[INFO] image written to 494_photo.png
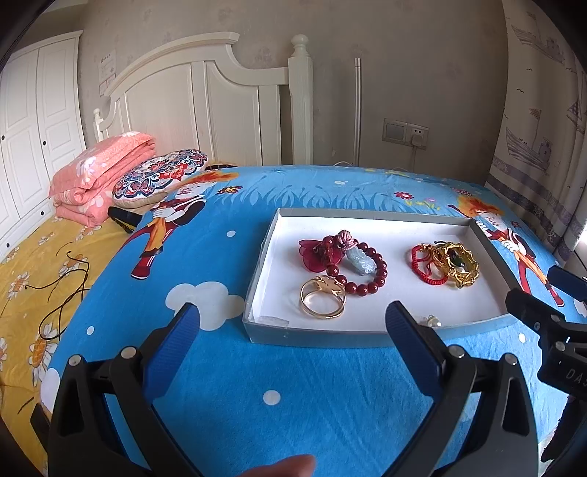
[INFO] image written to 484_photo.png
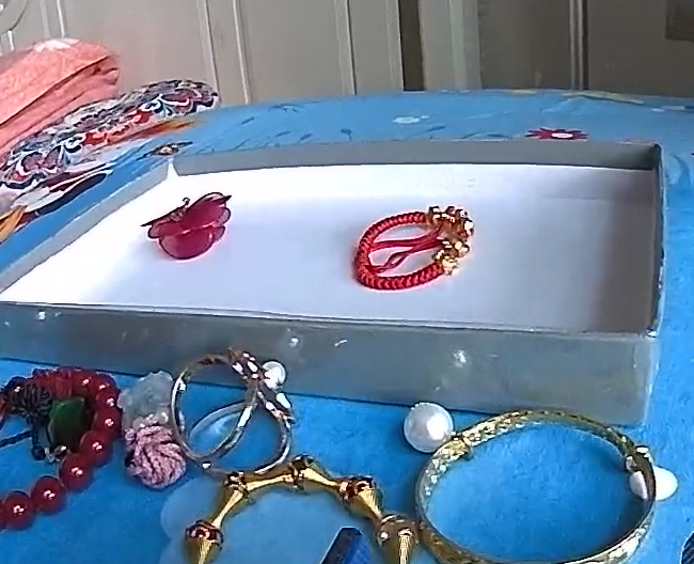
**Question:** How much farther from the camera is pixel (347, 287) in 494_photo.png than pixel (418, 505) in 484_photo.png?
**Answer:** 0.045 meters.

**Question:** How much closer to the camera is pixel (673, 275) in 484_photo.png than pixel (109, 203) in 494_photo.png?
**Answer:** 0.464 meters.

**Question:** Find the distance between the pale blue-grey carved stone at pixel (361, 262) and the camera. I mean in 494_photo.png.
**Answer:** 0.223 meters.

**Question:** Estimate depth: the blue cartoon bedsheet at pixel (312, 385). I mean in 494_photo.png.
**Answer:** 0.143 meters.

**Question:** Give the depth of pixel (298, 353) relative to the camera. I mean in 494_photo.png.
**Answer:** 0.166 meters.

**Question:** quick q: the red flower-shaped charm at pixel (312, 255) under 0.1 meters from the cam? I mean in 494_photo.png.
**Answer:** Nope.

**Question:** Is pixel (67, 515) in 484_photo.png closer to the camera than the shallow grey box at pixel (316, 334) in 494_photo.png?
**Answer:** Nope.

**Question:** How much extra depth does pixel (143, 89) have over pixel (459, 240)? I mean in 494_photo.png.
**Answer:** 0.523 meters.

